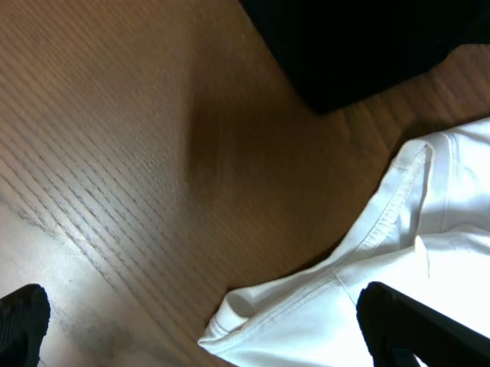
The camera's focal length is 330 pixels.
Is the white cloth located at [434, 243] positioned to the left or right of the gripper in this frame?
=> Right
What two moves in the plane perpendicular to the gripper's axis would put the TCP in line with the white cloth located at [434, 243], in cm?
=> Right 15.2 cm / down 5.8 cm
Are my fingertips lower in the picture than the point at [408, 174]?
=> Yes
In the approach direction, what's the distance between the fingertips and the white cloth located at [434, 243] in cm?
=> Approximately 10.7 cm
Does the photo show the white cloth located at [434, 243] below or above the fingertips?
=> Above
